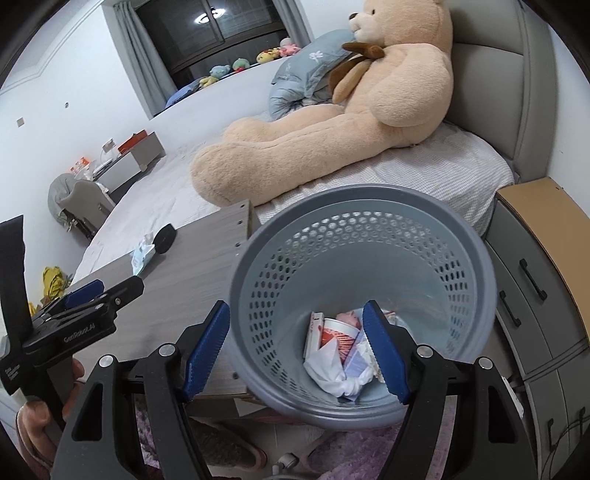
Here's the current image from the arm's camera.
i need the depth for the spot at pixel x=133, y=151
I need it in meters. Round it. Approximately 1.20 m.
Estimate the camera's range to the spot at pixel x=288, y=230. I need it in meters. Round it. Approximately 0.29 m.
Which is farther from the spot the photo was taken from, the spot at pixel x=476, y=350 or the spot at pixel x=444, y=170? The spot at pixel x=444, y=170.
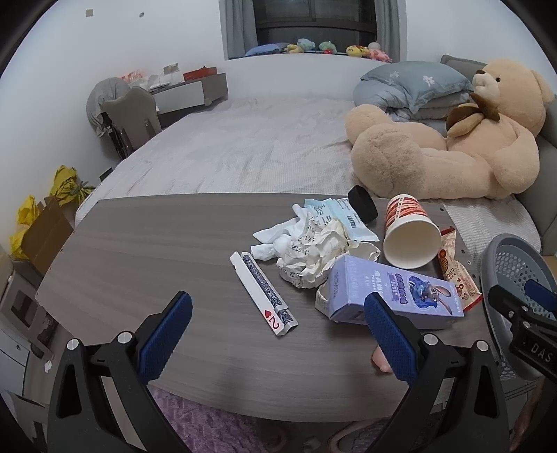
i need the depth for the spot at pixel x=274, y=140
I need it in meters. Round it. Approximately 0.76 m.
Estimate the camera's range to the spot at pixel x=432, y=136. I need it in meters. Round it. Approximately 0.60 m.
Which is farther from the spot the photo was taken from, the spot at pixel x=286, y=78 or the spot at pixel x=272, y=260? The spot at pixel x=286, y=78.
